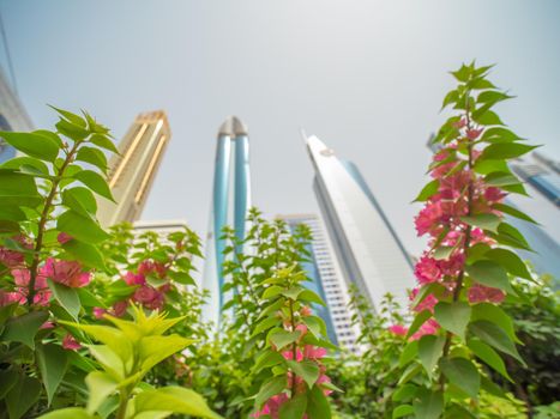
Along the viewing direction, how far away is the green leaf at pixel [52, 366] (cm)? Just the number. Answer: 36
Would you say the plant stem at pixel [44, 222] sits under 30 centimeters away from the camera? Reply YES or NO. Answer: NO
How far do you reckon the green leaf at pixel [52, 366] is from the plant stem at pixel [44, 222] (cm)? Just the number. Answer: 16
